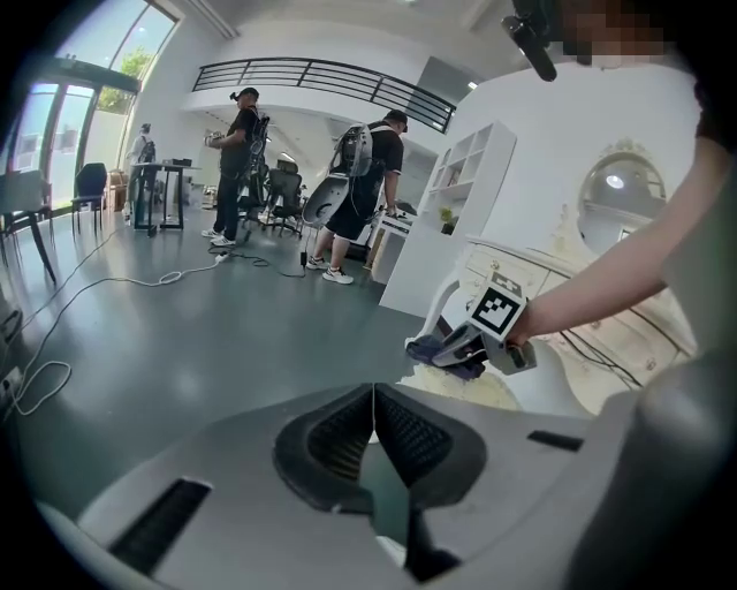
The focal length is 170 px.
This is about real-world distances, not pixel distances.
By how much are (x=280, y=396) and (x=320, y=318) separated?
0.564 metres

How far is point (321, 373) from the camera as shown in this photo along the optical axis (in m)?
0.704

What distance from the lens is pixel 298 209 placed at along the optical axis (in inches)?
98.98

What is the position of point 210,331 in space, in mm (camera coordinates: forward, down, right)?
(625, 164, -734)

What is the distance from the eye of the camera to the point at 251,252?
1550mm

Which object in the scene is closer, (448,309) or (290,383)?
(290,383)

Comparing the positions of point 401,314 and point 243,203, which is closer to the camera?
point 401,314

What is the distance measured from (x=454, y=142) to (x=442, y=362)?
332.2cm

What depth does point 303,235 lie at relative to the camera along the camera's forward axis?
3119 mm

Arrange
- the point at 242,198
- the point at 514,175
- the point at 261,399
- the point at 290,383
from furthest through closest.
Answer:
1. the point at 242,198
2. the point at 514,175
3. the point at 290,383
4. the point at 261,399

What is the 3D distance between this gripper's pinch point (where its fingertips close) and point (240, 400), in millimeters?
643

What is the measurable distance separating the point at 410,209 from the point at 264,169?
2308mm

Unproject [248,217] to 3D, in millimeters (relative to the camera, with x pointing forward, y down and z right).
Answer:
(2390, -1307, -2014)

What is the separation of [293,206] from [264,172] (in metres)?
0.706

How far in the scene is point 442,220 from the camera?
1.552 m

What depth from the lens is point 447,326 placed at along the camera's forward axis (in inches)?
56.54

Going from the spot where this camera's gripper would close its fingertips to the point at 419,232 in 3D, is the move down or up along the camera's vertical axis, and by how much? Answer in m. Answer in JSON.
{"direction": "up", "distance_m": 0.548}

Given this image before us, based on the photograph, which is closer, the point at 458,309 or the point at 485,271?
the point at 485,271

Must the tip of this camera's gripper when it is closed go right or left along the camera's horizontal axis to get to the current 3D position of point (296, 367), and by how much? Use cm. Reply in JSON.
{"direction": "left", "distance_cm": 32.2}

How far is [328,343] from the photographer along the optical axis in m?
0.885

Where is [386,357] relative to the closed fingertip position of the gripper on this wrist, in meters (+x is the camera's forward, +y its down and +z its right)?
(0.832, 0.296, 0.086)

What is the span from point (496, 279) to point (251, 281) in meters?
1.371

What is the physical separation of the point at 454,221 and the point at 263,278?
1.743 metres

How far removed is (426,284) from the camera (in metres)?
1.452

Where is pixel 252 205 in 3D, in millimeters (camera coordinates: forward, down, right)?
(2245, -1420, -1836)

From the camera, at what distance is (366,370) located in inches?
31.95

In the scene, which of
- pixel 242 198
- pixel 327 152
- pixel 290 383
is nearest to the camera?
pixel 290 383
